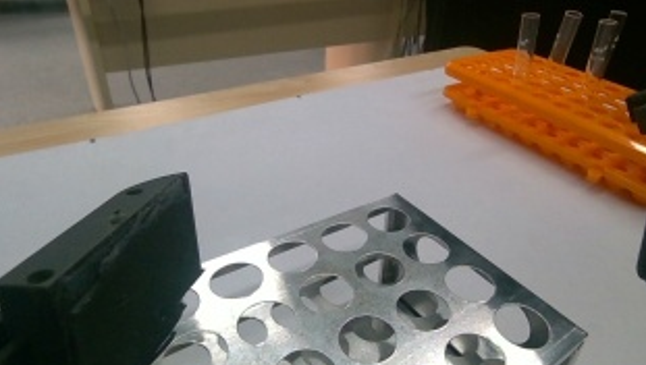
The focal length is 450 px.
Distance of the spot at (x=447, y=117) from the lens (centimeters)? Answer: 46.3 centimeters
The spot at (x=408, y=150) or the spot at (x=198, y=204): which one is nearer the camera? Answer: the spot at (x=198, y=204)
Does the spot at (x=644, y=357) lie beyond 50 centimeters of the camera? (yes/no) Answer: no
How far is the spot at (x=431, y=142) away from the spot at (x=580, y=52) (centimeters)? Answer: 101.1 centimeters
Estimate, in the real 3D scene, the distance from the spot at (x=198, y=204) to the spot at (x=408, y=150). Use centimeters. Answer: 18.5 centimeters
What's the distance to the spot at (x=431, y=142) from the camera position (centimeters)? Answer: 41.5 centimeters
